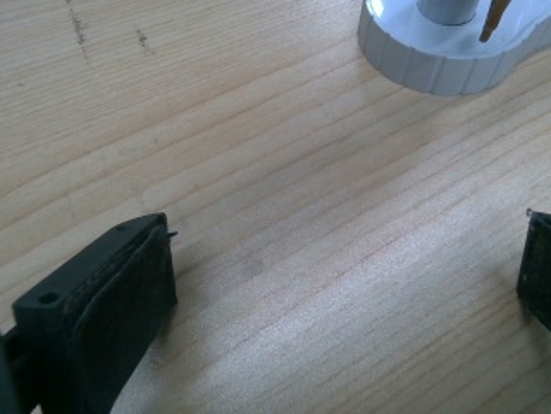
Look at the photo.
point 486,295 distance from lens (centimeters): 9.1
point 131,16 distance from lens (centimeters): 15.0
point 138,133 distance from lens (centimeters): 12.3
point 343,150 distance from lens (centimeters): 11.4
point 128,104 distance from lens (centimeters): 12.9
